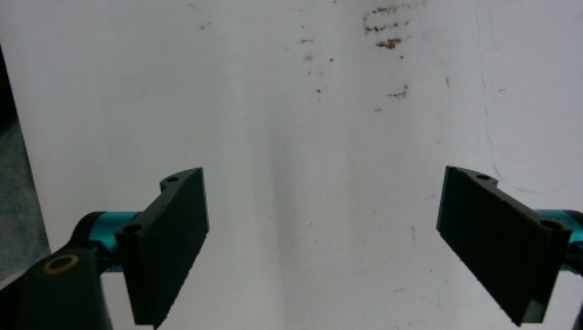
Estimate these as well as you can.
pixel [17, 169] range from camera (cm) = 18.8
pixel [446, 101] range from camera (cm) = 20.0
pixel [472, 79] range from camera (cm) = 20.0
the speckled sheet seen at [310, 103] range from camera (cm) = 19.5
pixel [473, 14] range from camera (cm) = 19.6
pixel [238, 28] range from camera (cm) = 18.9
